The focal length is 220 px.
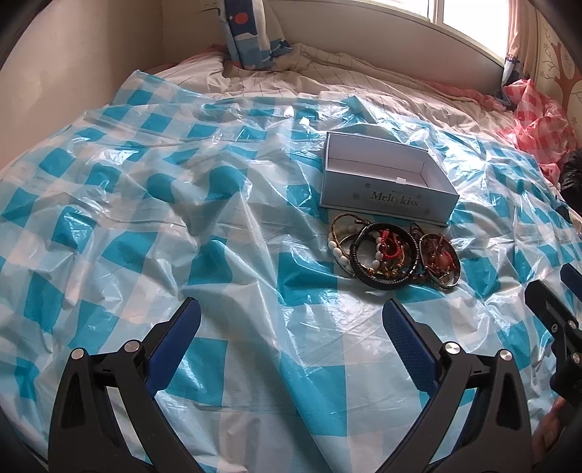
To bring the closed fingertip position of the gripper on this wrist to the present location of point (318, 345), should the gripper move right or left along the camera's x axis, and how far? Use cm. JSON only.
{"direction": "right", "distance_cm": 2.2}

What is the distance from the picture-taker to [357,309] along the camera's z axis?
0.589 feet

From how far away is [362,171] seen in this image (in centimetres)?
33.2

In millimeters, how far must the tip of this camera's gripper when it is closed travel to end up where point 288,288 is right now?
70

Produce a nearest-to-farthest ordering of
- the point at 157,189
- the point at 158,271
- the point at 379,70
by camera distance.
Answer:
the point at 158,271 → the point at 157,189 → the point at 379,70

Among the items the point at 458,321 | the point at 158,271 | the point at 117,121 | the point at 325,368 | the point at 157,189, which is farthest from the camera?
the point at 117,121

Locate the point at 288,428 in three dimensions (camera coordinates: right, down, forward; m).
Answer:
(-0.001, 0.127, 0.109)

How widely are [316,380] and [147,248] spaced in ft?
0.690

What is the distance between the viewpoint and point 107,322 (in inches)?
5.65

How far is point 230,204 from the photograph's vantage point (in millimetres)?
233

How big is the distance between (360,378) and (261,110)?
54.8 cm

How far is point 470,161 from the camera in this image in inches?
13.53

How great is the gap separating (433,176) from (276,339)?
321 millimetres

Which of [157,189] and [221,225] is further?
[157,189]

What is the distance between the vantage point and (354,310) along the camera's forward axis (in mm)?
178

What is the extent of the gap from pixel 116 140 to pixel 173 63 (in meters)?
0.603

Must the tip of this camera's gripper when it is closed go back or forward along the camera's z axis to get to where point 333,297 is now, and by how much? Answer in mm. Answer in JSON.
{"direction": "forward", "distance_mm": 59}

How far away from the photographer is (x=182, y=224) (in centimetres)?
24.2

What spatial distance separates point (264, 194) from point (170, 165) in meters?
0.185

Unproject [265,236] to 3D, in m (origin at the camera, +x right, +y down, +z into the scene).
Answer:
(-0.024, 0.000, 0.229)

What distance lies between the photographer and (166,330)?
0.077 meters

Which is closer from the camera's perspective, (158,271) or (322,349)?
(322,349)

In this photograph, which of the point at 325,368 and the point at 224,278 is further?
the point at 224,278

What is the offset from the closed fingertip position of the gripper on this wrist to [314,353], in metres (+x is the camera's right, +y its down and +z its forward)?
(0.019, 0.051, 0.019)

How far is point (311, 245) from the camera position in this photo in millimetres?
226

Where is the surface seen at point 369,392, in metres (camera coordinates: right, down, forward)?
(0.056, 0.109, 0.122)

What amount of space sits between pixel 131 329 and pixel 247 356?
108mm
